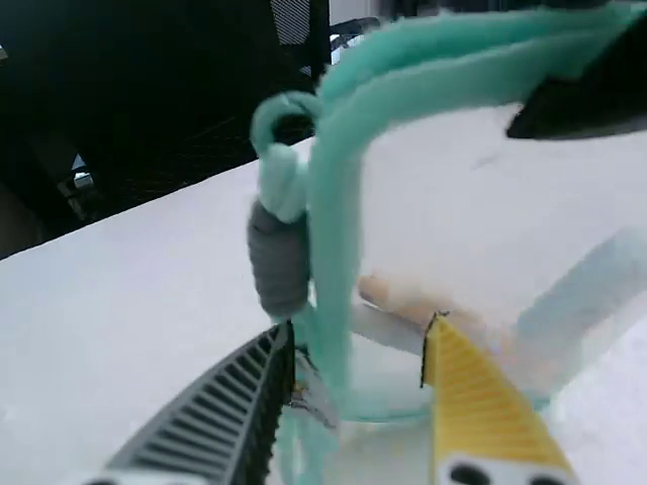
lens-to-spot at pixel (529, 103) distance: 4.2 inches
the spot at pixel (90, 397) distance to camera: 12.1 inches
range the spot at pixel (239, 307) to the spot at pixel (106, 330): 4.1 inches
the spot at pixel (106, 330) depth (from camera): 13.8 inches
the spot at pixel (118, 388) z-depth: 12.2 inches
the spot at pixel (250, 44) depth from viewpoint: 29.6 inches
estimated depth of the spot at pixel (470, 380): 3.8 inches
